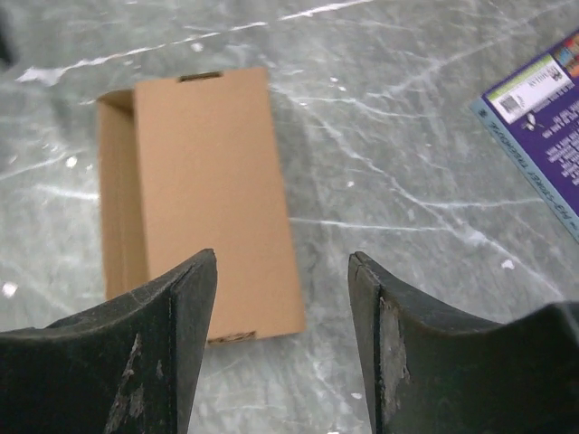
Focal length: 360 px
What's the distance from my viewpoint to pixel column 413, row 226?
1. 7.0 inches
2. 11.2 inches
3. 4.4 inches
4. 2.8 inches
2
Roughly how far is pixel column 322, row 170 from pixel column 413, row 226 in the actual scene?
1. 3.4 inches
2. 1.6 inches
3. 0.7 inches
1
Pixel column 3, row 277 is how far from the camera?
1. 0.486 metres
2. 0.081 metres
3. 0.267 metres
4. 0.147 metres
3
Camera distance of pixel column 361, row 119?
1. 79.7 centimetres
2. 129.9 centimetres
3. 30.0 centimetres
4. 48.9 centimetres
3
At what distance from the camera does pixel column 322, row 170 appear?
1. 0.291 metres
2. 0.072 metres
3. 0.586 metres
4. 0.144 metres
1
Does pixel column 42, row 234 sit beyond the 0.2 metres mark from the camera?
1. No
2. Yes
2
